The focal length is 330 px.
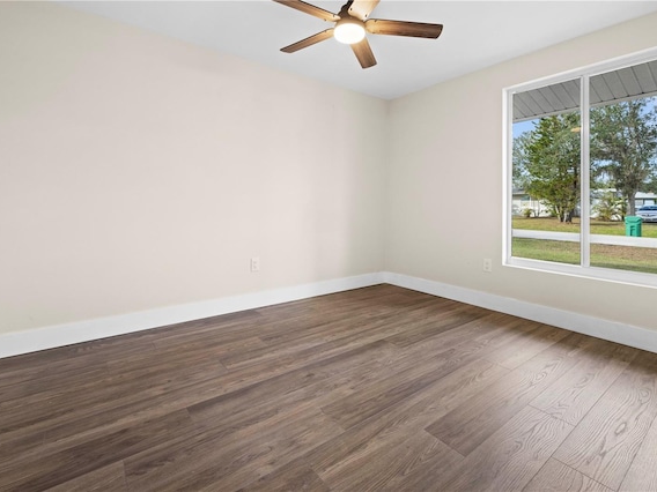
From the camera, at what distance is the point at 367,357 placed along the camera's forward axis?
2298mm

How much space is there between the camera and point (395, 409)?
5.60 ft

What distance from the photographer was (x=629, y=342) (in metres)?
2.45

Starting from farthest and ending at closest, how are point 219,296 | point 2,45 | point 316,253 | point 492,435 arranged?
1. point 316,253
2. point 219,296
3. point 2,45
4. point 492,435

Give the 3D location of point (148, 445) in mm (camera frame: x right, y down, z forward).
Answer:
(-778, 865, 1462)

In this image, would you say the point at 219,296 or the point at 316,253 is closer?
the point at 219,296

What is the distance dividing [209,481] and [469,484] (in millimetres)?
969

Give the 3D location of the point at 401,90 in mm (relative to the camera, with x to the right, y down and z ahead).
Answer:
(886, -1870, 3996)

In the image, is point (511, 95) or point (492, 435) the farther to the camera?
point (511, 95)

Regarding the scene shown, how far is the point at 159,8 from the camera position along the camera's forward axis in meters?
2.42

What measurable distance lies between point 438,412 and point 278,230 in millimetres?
2394

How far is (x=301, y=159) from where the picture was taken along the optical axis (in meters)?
3.69

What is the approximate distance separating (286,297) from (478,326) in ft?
6.29

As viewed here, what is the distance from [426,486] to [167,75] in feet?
10.8

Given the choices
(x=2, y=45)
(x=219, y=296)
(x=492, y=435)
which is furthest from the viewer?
(x=219, y=296)

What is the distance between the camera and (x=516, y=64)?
3091 millimetres

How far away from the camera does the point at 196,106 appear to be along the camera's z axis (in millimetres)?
2961

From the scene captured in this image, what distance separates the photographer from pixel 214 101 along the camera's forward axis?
3.06 meters

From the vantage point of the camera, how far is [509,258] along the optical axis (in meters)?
3.33

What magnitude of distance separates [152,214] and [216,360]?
138 centimetres

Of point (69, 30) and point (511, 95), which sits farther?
point (511, 95)

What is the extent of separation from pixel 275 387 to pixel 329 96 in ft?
10.5

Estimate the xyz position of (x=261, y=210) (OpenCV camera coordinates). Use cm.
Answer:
(-68, -36, 342)
